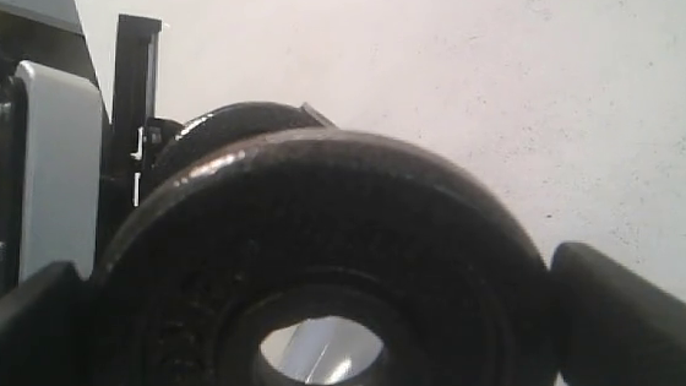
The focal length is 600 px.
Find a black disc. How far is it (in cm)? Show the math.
Location: (289, 228)
Edges: (98, 310), (550, 310)
Size in the image = 550 - 98 = 452 px
Actual size ≈ 7.5 cm
Distance from the camera = focal length × actual size / size in the image = 600 × 7.5 / 452 = 10.0 cm
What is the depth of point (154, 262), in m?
0.10
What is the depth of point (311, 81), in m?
0.45
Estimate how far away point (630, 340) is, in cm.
8.7
